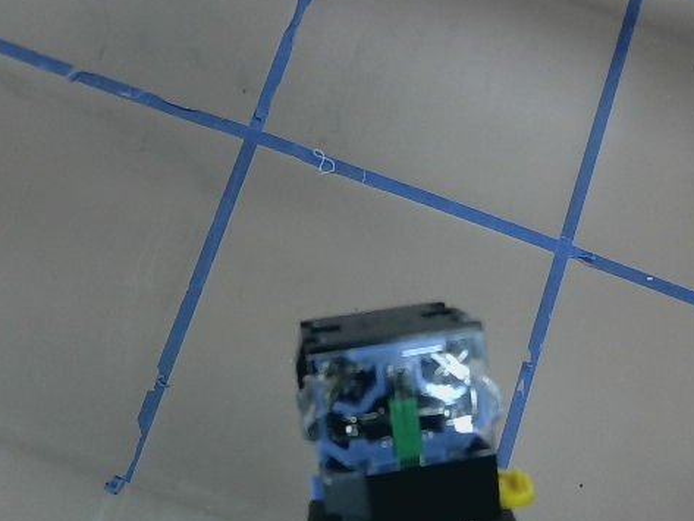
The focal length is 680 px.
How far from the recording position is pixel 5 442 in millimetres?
438

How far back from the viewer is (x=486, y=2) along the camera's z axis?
0.529 meters

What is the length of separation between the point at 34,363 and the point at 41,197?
0.371 ft

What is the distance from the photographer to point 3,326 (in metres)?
0.452

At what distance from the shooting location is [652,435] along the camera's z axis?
1.568 feet

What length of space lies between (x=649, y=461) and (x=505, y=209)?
20.8 cm

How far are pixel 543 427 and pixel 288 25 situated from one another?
34.5 cm

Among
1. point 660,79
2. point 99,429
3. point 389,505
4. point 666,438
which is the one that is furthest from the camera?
point 660,79

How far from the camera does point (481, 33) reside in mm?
524

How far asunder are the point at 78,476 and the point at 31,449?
35 mm

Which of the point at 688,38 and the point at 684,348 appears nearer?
the point at 684,348

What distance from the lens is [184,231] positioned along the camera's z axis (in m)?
0.475

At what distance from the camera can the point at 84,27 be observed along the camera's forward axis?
19.50 inches

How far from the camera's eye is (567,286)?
493mm

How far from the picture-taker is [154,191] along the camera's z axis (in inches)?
18.82

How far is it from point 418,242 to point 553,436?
0.167m

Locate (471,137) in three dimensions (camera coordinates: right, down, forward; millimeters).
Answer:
(93, -91, 508)

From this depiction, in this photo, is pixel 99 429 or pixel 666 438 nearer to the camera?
pixel 99 429

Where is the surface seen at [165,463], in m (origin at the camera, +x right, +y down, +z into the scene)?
(-0.120, 0.134, 0.445)

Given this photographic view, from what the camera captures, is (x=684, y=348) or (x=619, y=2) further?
(x=619, y=2)

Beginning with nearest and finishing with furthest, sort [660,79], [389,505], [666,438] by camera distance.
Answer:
[389,505]
[666,438]
[660,79]

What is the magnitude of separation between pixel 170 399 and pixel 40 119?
8.48 inches

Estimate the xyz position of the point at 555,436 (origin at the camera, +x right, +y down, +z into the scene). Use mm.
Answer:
(147, 124, 472)
